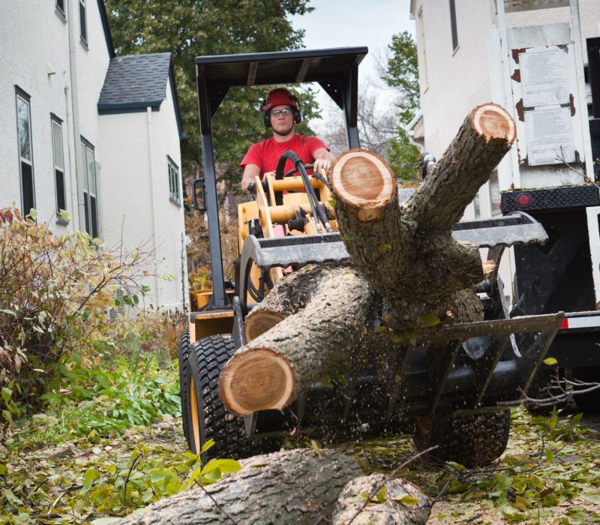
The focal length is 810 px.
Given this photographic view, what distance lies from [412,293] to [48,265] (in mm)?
3841

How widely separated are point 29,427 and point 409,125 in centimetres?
1633

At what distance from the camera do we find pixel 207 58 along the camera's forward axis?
6.02m

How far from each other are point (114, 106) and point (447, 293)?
1413 cm

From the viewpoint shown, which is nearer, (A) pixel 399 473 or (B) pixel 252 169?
(A) pixel 399 473

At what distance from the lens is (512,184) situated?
5906 mm

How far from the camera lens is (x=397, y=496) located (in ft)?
11.1

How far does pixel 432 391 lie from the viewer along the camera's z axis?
437cm

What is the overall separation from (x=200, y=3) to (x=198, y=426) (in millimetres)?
30060

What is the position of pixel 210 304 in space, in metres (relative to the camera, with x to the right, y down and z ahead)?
(-0.74, 0.35, 6.72)

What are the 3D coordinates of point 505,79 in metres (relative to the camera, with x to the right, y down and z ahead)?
(1.54, -1.37, 6.06)

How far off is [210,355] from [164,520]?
1805 mm

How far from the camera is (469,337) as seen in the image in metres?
3.96

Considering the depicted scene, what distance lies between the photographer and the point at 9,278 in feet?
19.7

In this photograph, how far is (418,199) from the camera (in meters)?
3.49

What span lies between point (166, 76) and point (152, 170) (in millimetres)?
3228

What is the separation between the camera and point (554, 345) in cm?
534

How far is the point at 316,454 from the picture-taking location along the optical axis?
383 cm

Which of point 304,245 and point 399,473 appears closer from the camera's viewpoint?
point 304,245

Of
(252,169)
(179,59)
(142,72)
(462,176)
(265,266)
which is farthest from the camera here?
(179,59)

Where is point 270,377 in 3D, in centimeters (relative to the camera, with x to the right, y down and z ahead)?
(-12, 45, 317)

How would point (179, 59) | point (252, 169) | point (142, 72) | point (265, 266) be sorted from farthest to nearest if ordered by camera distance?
point (179, 59), point (142, 72), point (252, 169), point (265, 266)
